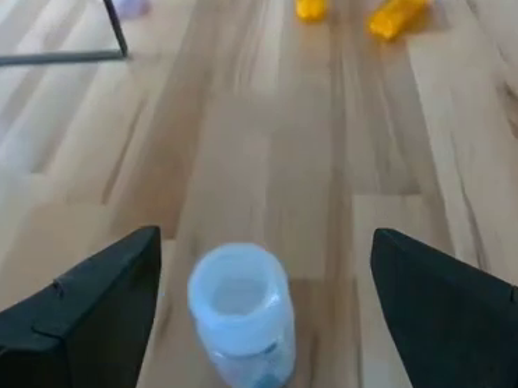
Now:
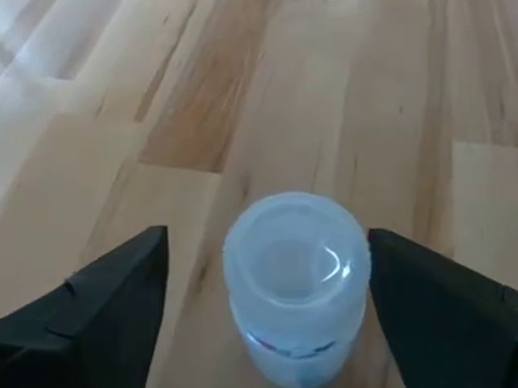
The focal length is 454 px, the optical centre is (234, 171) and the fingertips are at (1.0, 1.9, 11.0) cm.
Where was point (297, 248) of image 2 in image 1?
[240, 283]
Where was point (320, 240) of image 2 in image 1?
[256, 276]
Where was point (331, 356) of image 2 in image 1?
[278, 360]
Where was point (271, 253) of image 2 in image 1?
[222, 288]
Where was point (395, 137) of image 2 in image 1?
[308, 193]
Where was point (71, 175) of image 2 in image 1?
[52, 254]
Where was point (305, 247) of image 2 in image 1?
[246, 282]
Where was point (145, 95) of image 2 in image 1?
[108, 182]
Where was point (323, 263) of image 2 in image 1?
[259, 291]
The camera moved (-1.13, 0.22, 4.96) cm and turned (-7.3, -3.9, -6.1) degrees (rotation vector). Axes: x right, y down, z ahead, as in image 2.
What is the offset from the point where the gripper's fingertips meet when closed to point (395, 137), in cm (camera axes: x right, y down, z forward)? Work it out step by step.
In image 1: (308, 193)
Lens distortion: small
With the camera's turn undone = (308, 193) rotated by (7.3, 3.9, 6.1) degrees = (340, 145)
Disparity in x = 340 - 395 = -55 px
Pixels from centre = 340 - 234 = 106 px
Depth = (focal length * move right - pixels from centre * move ahead) / disparity = (454 * (-1.13) - 106 * 4.96) / (-55) = (-513.02 - 525.76) / (-55) = -1038.78 / (-55) = 18.9 cm
Right of the camera = (x - centre x) * depth / focal length = (395 - 234) * 18.9 / 454 = 6.7 cm
Down from the camera = (y - centre y) * depth / focal length = (137 - 171) * 18.9 / 454 = -1.4 cm
Offset = (right, down, depth) - fingertips = (6.7, -1.4, 18.9) - (1.0, 1.9, 11.0) = (5.7, -3.3, 7.9) cm
Between the fingers? no
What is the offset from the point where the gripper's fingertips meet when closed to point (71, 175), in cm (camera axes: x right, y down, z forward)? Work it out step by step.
In image 1: (52, 254)
Lens distortion: small, but the shift is too small to rely on once the turn is undone
Depth by eye: about 19.8 cm
Right of the camera = (x - centre x) * depth / focal length = (71 - 234) * 19.8 / 454 = -7.1 cm
Down from the camera = (y - centre y) * depth / focal length = (175 - 171) * 19.8 / 454 = 0.2 cm
Offset = (right, down, depth) - fingertips = (-7.1, 0.2, 19.8) - (1.0, 1.9, 11.0) = (-8.1, -1.7, 8.8) cm
Between the fingers? no
